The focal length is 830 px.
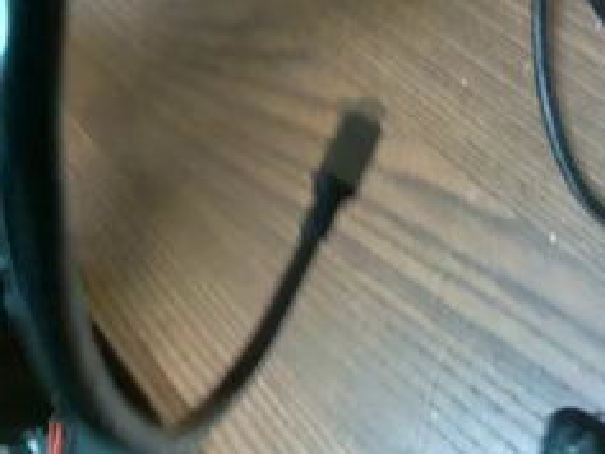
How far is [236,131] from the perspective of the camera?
394mm

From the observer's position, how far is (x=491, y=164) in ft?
1.025

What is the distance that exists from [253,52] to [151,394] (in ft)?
0.617

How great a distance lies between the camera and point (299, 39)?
367 mm

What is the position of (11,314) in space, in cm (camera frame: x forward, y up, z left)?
(48.2, -5.3, 17.4)

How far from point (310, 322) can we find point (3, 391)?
0.168 metres

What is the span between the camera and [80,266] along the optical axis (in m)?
0.482

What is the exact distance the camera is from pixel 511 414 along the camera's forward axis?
313 mm

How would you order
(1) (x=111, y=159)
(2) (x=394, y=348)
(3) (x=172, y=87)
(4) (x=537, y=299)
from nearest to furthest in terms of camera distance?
(4) (x=537, y=299), (2) (x=394, y=348), (3) (x=172, y=87), (1) (x=111, y=159)

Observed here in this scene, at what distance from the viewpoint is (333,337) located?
362 mm

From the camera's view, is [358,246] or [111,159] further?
[111,159]

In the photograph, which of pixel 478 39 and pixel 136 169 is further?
pixel 136 169

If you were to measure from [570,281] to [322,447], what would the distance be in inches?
5.20

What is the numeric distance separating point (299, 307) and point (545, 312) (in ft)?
0.359

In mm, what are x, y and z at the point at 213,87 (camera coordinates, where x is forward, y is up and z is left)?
(403, 68, 44)

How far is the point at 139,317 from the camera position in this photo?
44.7 centimetres

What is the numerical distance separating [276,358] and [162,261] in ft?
0.290

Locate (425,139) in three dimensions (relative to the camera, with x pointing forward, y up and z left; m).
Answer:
(0.329, 0.034, -0.046)

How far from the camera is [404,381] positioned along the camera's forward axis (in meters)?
0.341

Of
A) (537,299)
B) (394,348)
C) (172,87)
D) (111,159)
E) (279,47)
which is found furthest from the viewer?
(111,159)

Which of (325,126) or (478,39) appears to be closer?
(478,39)

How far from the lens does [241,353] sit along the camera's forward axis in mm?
396

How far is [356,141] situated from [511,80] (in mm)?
70
